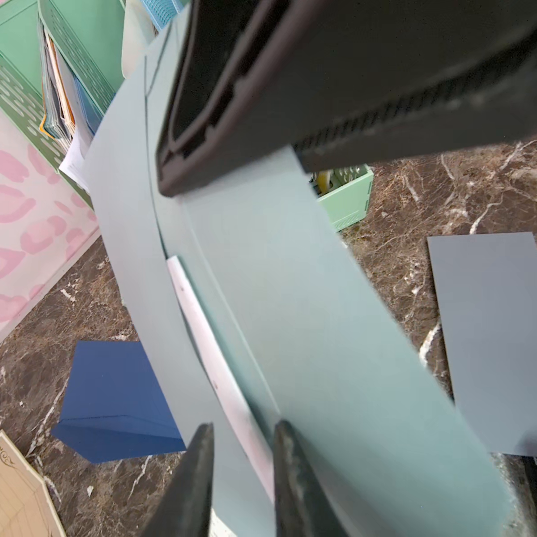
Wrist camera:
Query: Looking down the gripper's axis, how far ahead of the tips is the dark blue paper envelope at pixel (116, 422) (inches)? Return JSON.
Result: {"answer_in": 8.3}
Query: Is the gripper currently to the right of the dark blue paper envelope at pixel (116, 422), so that it must move left? Return JSON.
Result: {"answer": true}
